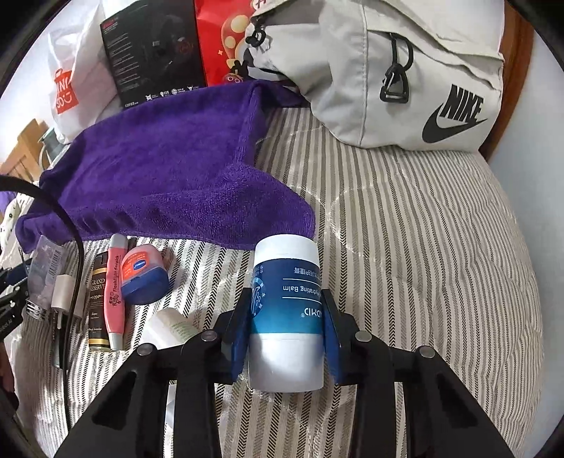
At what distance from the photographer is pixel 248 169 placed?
124 millimetres

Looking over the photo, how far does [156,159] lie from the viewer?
19.2 cm

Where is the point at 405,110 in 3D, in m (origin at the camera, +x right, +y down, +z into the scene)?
(0.107, -0.117, 0.148)

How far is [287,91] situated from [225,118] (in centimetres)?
8.4

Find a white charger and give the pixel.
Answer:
(63,286)

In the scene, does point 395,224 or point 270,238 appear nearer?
point 270,238

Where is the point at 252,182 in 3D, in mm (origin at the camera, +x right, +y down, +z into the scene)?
(-20, -33, 121)

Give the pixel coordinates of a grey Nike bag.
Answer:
(405, 70)

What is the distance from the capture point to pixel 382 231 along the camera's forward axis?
150mm

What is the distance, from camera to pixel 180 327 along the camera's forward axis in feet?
0.303

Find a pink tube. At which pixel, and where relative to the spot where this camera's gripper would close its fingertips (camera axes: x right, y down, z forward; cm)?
(114,289), offset (-12.0, -0.2, -1.7)

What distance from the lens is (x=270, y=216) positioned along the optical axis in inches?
5.17

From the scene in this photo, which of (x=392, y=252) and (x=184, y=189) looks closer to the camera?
(x=392, y=252)

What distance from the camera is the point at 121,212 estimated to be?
12.0 cm

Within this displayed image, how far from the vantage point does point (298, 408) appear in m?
0.091

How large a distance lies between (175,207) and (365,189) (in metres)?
0.145

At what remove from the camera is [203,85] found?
275mm

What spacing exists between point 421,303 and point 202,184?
0.189 metres

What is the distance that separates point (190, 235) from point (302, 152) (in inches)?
5.06

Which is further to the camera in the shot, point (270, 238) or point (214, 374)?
point (270, 238)
